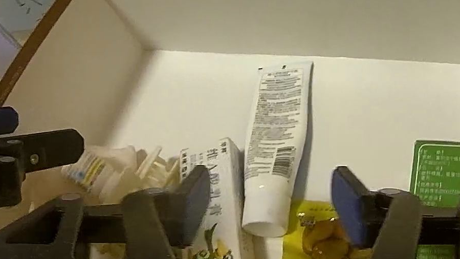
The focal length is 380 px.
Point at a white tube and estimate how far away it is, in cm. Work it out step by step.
Pixel: (277, 128)
Endpoints: (247, 142), (303, 153)
Apparent span = sqrt((303 - 247)^2 + (153 - 142)^2) = 57 px
True span: about 3.9 cm
Distance = focal length * true span / apparent span = 380 * 3.9 / 57 = 26.0 cm
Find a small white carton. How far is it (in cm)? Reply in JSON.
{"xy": [220, 189], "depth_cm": 23.5}
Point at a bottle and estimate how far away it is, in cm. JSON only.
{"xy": [92, 166], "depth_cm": 24.6}
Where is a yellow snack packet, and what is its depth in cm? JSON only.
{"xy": [323, 235], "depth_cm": 20.7}
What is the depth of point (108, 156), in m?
0.270
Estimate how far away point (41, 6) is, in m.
0.322
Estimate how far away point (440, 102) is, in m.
0.247
